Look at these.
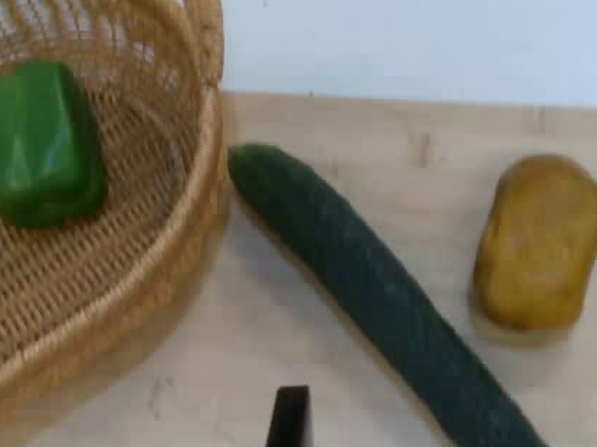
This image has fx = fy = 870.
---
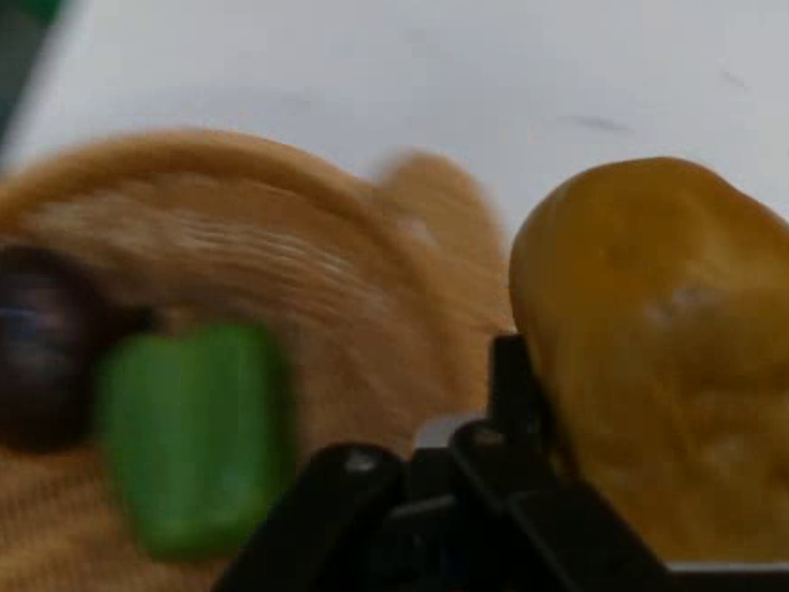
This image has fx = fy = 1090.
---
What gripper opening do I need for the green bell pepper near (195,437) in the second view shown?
7.0 cm.
